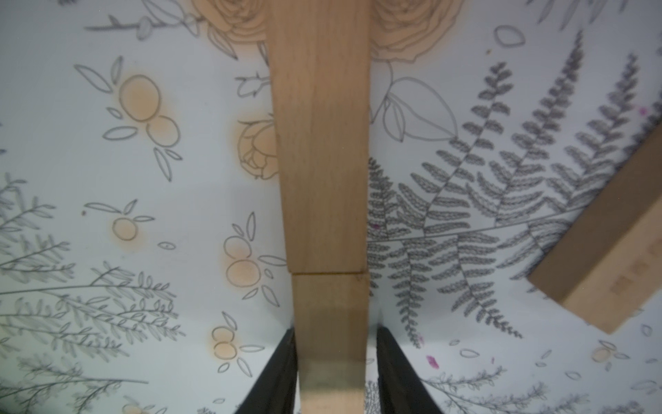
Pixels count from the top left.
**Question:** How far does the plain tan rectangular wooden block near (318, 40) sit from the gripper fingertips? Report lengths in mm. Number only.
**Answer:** 97

